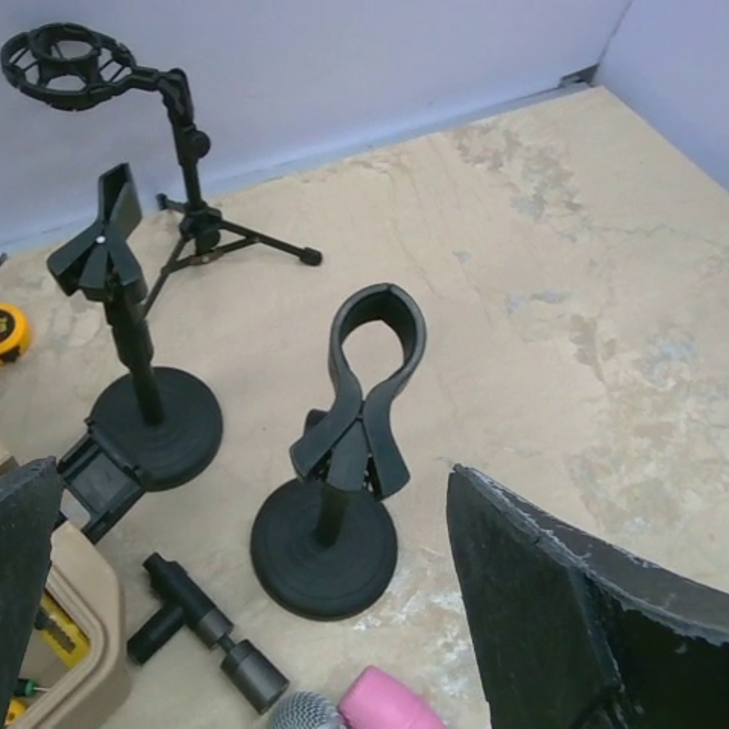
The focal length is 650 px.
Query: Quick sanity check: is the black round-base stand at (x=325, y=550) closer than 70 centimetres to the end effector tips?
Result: Yes
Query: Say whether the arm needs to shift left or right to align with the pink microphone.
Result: Right
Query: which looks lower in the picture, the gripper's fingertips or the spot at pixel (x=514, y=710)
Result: The spot at pixel (x=514, y=710)
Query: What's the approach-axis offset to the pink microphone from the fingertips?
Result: 3.5 centimetres
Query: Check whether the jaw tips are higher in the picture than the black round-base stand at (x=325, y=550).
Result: Yes
